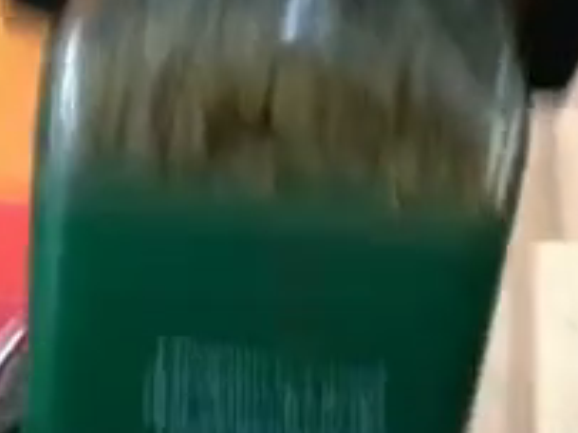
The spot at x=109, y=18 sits 0.073 metres from the camera.
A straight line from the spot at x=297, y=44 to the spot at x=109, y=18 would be 0.015 metres long.
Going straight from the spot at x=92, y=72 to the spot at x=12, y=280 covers 0.341 metres.
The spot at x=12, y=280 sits 0.396 metres from the camera.
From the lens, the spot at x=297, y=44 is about 0.072 metres away.
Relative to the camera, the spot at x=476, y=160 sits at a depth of 0.076 metres.
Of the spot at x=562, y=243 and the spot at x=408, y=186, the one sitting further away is the spot at x=562, y=243.
